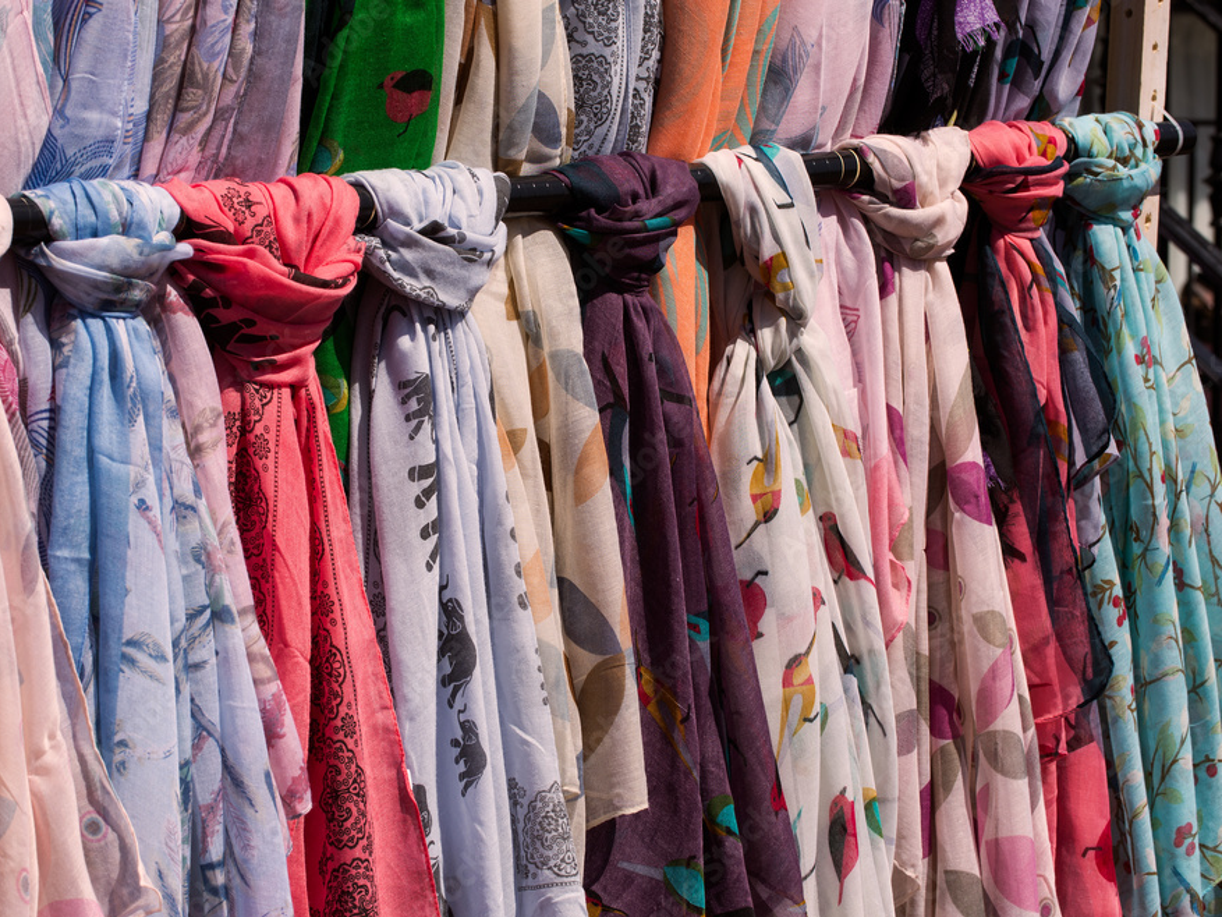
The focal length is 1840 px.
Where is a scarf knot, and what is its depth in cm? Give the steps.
Position in the image: (771, 245)
Edge pixels: (762, 145), (779, 365)
Apparent span = √((779 − 762)² + (365 − 145)²) = 221 px
Real span ≈ 21.1 cm
Distance from the camera = focal length × real span / apparent span = 1840 × 21.1 / 221 = 175.7 cm
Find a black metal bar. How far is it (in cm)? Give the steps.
Position in the image: (560, 197)
Edge pixels: (17, 230), (1196, 138)
Apparent span = √((1196 − 17)² + (230 − 138)²) = 1183 px
Real span ≈ 105.8 cm
Distance from the camera = focal length × real span / apparent span = 1840 × 105.8 / 1183 = 164.6 cm
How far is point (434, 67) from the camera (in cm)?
154.8
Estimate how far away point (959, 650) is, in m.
1.94
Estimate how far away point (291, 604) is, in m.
1.50
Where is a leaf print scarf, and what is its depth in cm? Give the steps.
Position in the image: (567, 519)
Edge pixels: (523, 218), (612, 814)
Apparent span = √((612 − 523)² + (814 − 218)²) = 603 px
Real span ≈ 54.3 cm
Distance from the camera = focal length × real span / apparent span = 1840 × 54.3 / 603 = 165.7 cm
